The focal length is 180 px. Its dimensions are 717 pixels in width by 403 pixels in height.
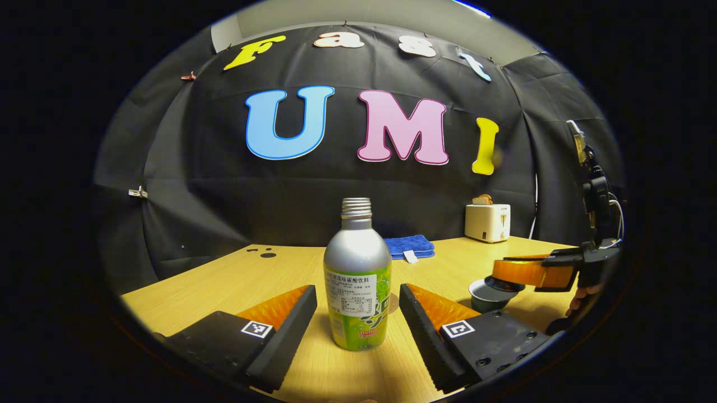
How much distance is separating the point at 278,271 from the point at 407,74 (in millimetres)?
965

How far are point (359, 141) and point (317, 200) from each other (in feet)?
0.927

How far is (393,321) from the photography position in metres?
0.215

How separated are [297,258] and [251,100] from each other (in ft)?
2.289

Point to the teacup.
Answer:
[486,294]

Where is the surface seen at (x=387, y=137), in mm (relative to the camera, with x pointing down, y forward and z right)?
(-278, 607, 110)

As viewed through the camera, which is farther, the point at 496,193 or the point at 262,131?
the point at 496,193

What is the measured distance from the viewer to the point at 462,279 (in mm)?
344

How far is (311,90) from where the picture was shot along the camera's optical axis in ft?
1.729

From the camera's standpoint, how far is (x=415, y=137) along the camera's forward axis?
0.618 meters

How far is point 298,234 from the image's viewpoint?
25.48 inches

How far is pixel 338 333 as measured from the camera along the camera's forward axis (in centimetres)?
15.1

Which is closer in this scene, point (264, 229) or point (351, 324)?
point (351, 324)

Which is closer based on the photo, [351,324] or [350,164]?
[351,324]

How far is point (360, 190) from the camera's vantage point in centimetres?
63.8

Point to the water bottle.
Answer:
[358,280]

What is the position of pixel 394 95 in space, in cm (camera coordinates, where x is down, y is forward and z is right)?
(-49.1, 57.4, 14.3)

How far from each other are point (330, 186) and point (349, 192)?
0.071 meters

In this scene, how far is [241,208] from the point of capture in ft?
1.911
